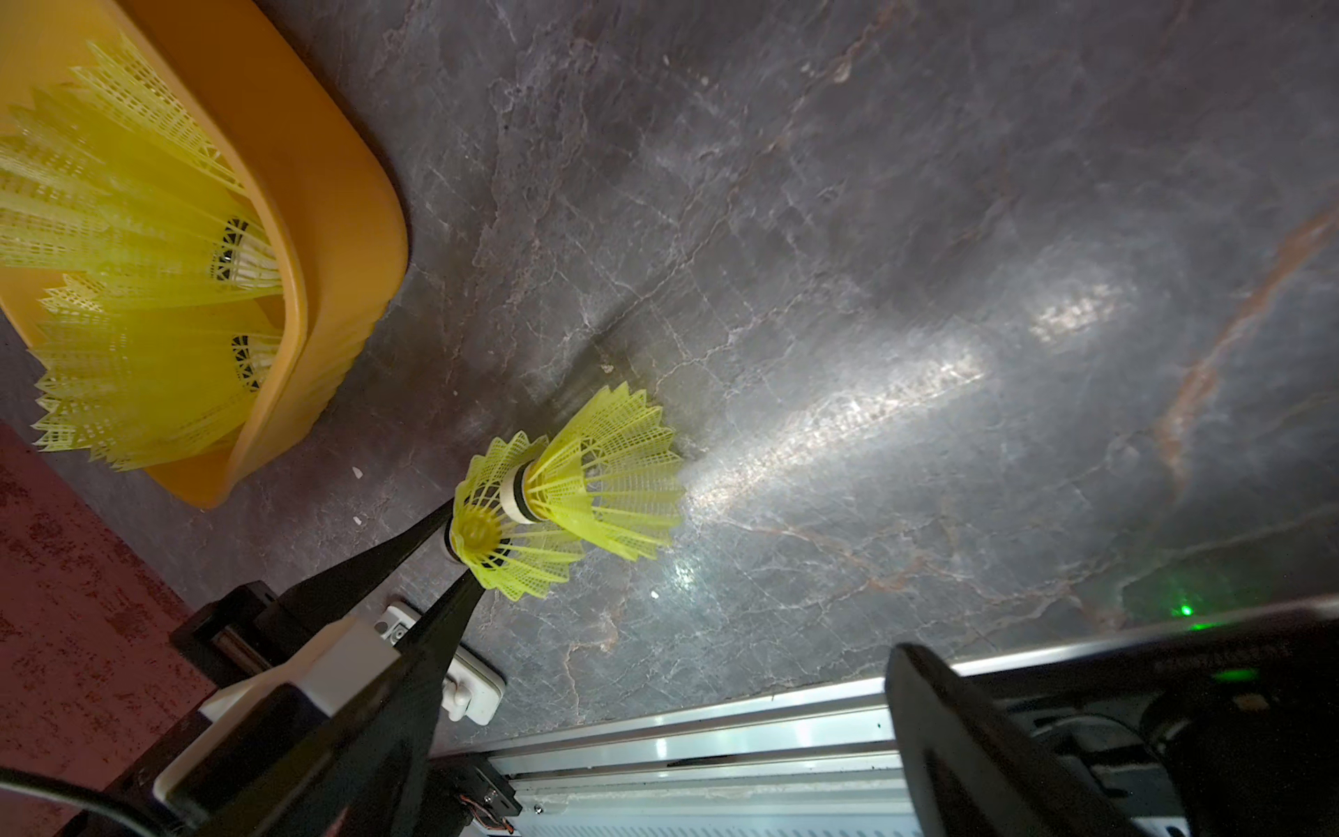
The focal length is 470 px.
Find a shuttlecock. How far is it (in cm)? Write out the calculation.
Pixel: (518, 559)
Edge pixels: (485, 455), (531, 595)
Span in the image = √((531 − 485)² + (595 − 455)²) = 147 px
Real span ≈ 6.2 cm
Distance from the camera = focal length × real span / span in the image = 470 × 6.2 / 147 = 19.8 cm
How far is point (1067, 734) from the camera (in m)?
0.17
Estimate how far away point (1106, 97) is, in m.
0.12
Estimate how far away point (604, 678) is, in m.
0.32
